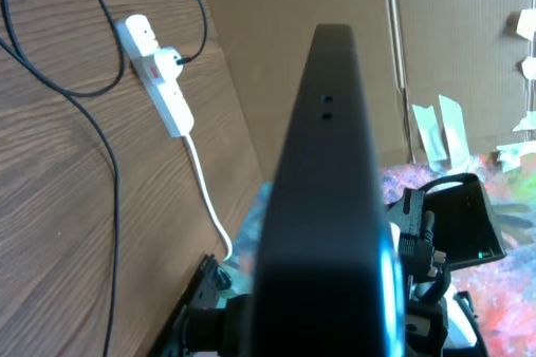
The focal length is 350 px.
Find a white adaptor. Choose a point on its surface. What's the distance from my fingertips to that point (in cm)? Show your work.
Where the fingertips would meet: pixel (313, 289), depth ≈ 9.5 cm
White adaptor: pixel (154, 59), depth ≈ 53.1 cm
Forward = object depth - fingertip depth = 53.1 - 9.5 = 43.6 cm
Right of the fingertips ≈ -25.1 cm
Down from the fingertips ≈ -20.2 cm
Total distance = √(forward² + right² + down²) = √(43.6² + (-25.1)² + (-20.2)²) = 54.2 cm
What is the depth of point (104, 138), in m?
0.470
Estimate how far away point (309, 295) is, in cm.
4.5
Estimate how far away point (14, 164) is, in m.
0.354
